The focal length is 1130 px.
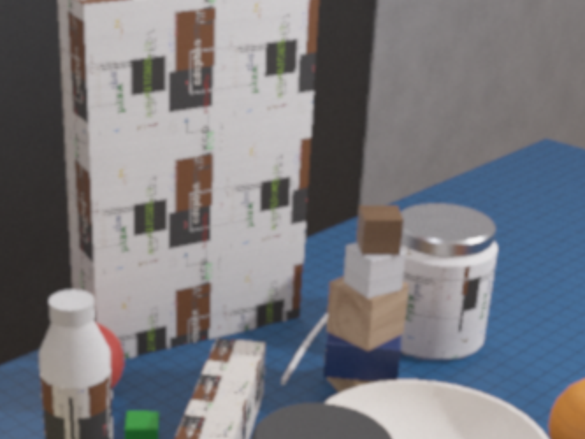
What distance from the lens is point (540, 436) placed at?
2.616 feet

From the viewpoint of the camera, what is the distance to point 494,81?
6.394ft

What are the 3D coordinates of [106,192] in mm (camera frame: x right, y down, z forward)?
(-145, -22, 878)

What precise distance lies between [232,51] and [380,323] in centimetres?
23.9

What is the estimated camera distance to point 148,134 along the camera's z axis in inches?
34.63

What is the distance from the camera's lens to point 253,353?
87.0 cm

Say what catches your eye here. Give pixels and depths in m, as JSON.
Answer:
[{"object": "bottle", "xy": [76, 390], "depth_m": 0.749}, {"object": "cube", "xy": [373, 273], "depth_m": 0.845}]

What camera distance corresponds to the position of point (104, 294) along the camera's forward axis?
0.910m

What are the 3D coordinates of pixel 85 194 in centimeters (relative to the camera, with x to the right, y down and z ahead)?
(-16.3, -2.1, 88.5)

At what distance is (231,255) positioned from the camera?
0.963 m

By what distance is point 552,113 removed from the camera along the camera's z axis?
213.4 cm

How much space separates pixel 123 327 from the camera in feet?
3.057
